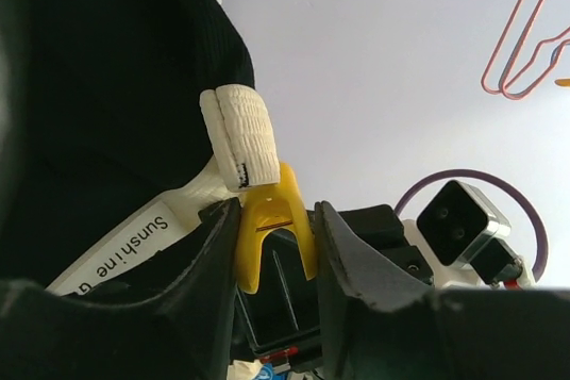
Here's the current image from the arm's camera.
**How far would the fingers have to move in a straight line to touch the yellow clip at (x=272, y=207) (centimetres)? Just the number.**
0.9

